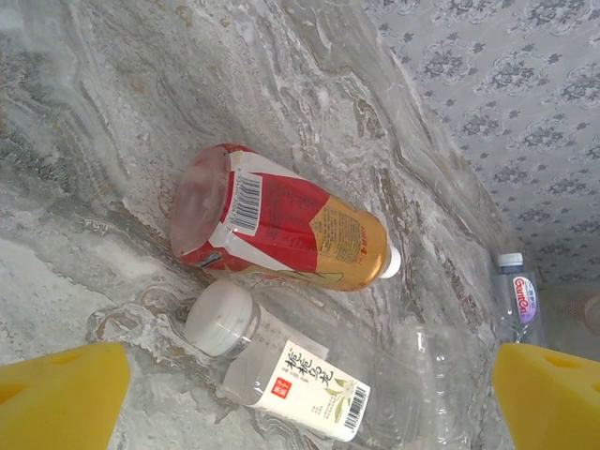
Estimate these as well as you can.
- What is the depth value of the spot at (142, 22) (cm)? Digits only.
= 23.7
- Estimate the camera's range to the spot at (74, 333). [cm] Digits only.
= 18.2
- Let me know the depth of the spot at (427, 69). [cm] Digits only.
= 49.5
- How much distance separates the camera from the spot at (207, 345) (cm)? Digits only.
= 19.6
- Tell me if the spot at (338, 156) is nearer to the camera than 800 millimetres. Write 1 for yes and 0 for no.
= 1
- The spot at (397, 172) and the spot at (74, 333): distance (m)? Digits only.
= 0.345
